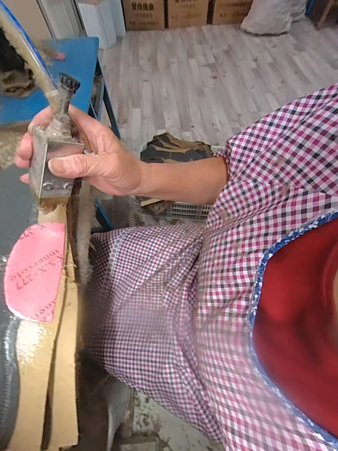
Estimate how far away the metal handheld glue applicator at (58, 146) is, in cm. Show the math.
Endpoints: (65, 73), (50, 211)
Physical size ≈ 14.7 cm
Size in the image = √((65 - 50)² + (211 - 73)²) = 139 px
Focal length ≈ 200 px
Depth = focal length · physical size / size in the image = 200 · 14.7 / 139 = 21.2 cm
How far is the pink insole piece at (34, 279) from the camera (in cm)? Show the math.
Endpoints: (45, 222), (25, 320)
Physical size ≈ 13.0 cm
Size in the image = √((45 - 25)² + (320 - 222)²) = 100 px
Depth = focal length · physical size / size in the image = 200 · 13.0 / 100 = 26.0 cm
